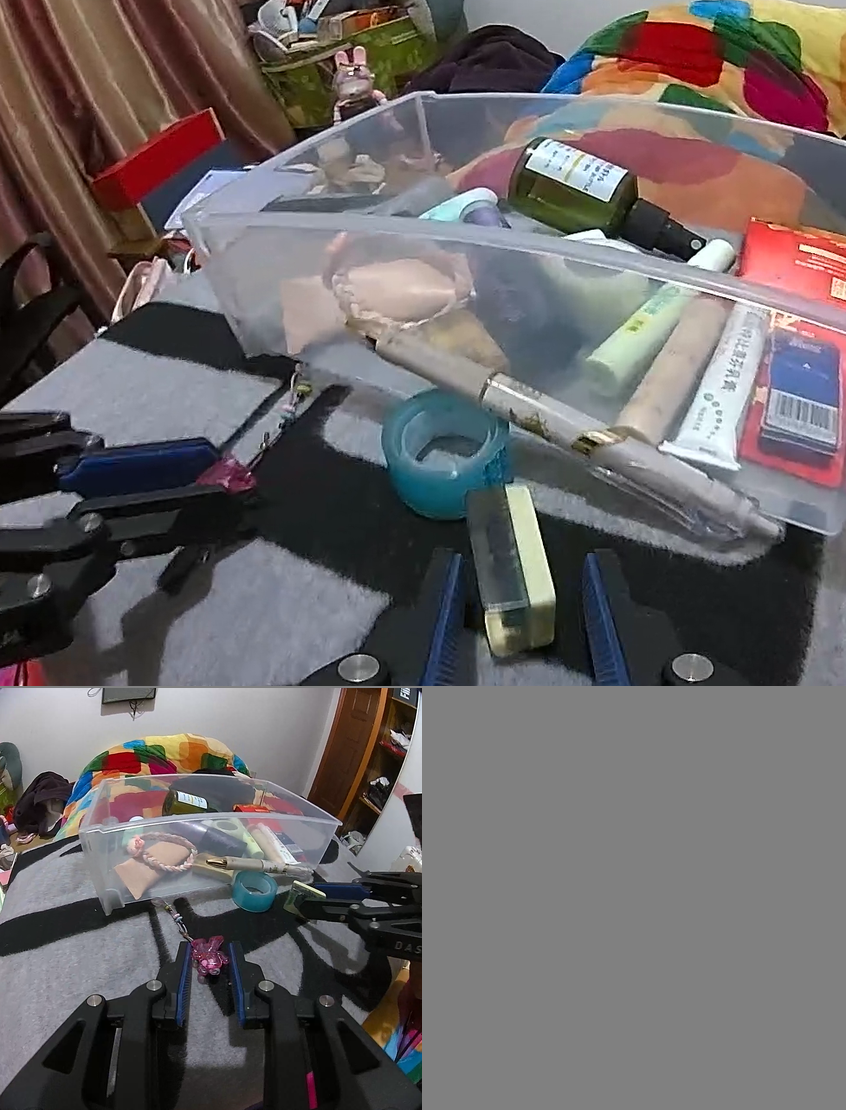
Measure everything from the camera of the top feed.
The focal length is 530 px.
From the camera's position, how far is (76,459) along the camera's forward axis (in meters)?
0.152

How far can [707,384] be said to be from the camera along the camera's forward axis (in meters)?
0.110

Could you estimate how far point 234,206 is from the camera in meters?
0.217

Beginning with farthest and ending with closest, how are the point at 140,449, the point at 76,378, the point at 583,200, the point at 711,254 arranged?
1. the point at 76,378
2. the point at 583,200
3. the point at 711,254
4. the point at 140,449

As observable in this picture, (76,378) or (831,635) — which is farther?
(76,378)

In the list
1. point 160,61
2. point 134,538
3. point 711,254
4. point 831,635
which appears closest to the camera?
point 831,635

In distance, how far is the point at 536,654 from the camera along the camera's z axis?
0.110 meters

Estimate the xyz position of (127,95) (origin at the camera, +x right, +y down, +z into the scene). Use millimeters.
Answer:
(-1017, -866, 1467)

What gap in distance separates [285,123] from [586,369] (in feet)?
6.632

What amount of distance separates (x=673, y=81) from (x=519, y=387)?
0.686m

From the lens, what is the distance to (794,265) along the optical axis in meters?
0.178

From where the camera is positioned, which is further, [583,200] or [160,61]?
[160,61]

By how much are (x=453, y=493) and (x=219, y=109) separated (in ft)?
6.395

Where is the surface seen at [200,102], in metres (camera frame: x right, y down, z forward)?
(-0.818, -0.881, 1.676)

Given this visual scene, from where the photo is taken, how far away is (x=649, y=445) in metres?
0.127

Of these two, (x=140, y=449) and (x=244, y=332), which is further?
(x=244, y=332)

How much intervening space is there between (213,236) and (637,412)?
6.54 inches

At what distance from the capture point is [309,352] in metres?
0.218

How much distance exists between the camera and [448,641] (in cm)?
8.4

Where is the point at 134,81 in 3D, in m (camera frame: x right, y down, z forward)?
(-0.997, -0.913, 1.453)

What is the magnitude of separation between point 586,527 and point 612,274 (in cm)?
7.1

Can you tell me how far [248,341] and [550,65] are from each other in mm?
949

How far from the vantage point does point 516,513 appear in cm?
11.9
